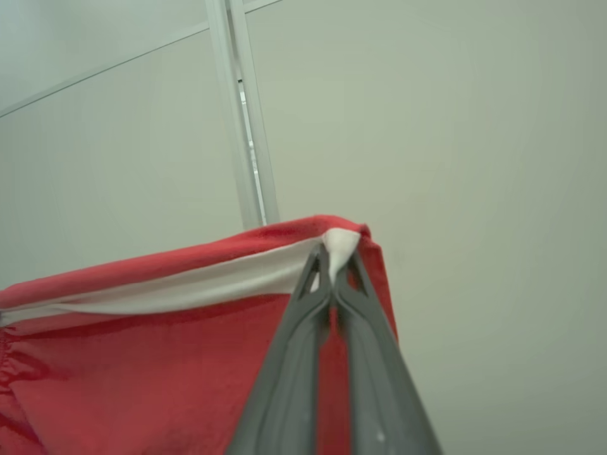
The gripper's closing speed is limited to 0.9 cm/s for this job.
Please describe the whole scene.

A grey gripper is holding up the corner of a piece of red fabric with a white strip along its upper part. Behind it are plain, pale greenish-grey panels with a light vertical strip between them.

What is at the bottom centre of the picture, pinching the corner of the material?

A grey two-fingered gripper

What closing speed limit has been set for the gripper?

The gripper's closing speed is limited to 0.9 cm/s.

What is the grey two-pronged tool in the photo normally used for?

It is used to grasp and hold objects.

How far is the spot at pixel (213, 192) from where the picture was taken?

Approx. 24 inches

So which is further, the spot at pixel (474, 62) or the spot at pixel (237, 103)?

The spot at pixel (237, 103)

